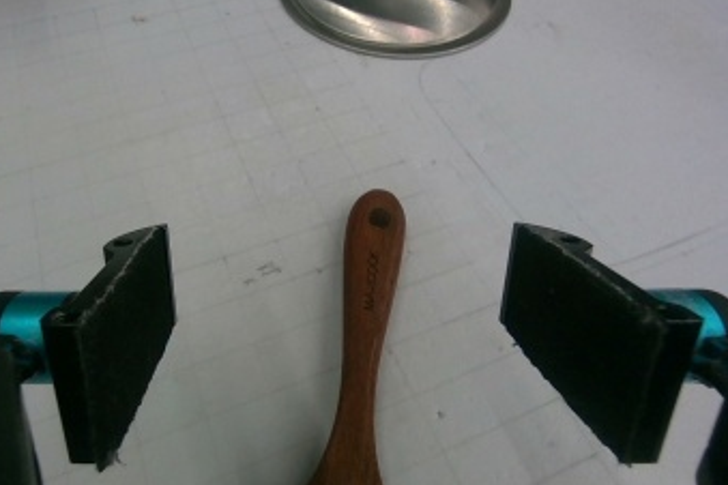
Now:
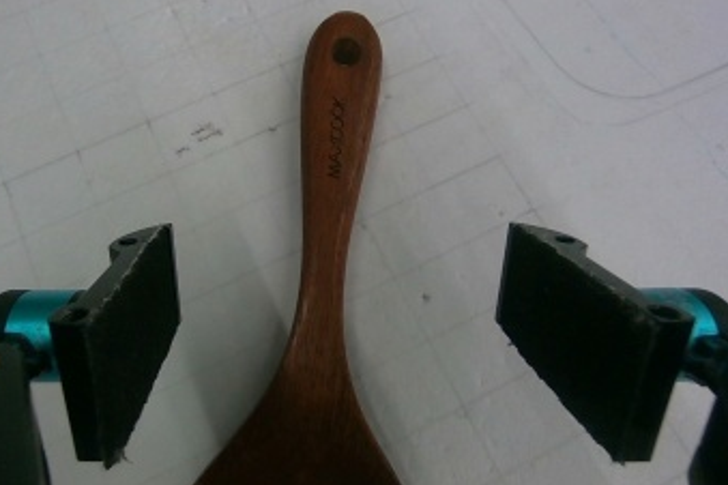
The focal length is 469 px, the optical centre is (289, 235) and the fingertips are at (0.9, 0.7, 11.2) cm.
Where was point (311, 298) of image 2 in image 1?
[350, 403]
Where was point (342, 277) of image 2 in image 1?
[373, 391]
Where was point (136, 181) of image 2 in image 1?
[211, 302]
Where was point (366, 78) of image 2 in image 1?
[394, 237]
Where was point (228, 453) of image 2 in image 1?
out of view
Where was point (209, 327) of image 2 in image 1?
[259, 426]
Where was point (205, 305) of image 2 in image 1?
[258, 407]
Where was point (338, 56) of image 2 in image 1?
[373, 221]
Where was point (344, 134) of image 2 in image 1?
[377, 278]
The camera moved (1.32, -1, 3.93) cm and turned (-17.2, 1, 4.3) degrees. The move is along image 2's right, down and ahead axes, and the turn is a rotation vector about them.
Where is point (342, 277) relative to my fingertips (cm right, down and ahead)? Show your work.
Same point in image 1: (373, 391)
Lens distortion: small
Without the rotation = (373, 391) rotated by (17.2, -1, -4.3) degrees = (366, 239)
Shift in y = 239 - 277 = -38 px
Pixels from centre = 239 - 235 = 4 px
Depth = (focal length × move down - pixels from centre × move ahead) / shift = (469 × (-1) - 4 × 3.93) / (-38) = (-469 - 15.72) / (-38) = -484.72 / (-38) = 12.8 cm
Right of the camera = (x - centre x) × depth / focal length = (342 - 289) × 12.8 / 469 = 1.4 cm
Down from the camera = (y - centre y) × depth / focal length = (277 - 235) × 12.8 / 469 = 1.1 cm
Offset = (right, down, depth) - fingertips = (1.4, 1.1, 12.8) - (0.9, 0.7, 11.2) = (0.5, 0.4, 1.6) cm
Is that point where the fingertips would close? maybe
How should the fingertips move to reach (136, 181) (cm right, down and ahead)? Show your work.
Same point in image 1: (211, 302)
Lens distortion: small
Without the rotation = (211, 302) rotated by (17.2, -1, -4.3) degrees = (202, 166)
Shift in x = 202 - 136 = 66 px
Pixels from centre = 202 - 289 = -87 px
Depth = (focal length × move right - pixels from centre × move ahead) / shift = (469 × 1.32 - (-87) × 3.93) / 66 = (619.08 - (-341.91)) / 66 = 960.99 / 66 = 14.6 cm
Right of the camera = (x - centre x) × depth / focal length = (136 - 289) × 14.6 / 469 = -4.8 cm
Down from the camera = (y - centre y) × depth / focal length = (181 - 235) × 14.6 / 469 = -1.7 cm
Offset = (right, down, depth) - fingertips = (-4.8, -1.7, 14.6) - (0.9, 0.7, 11.2) = (-5.7, -2.4, 3.4) cm
Is that point where the fingertips would close? no
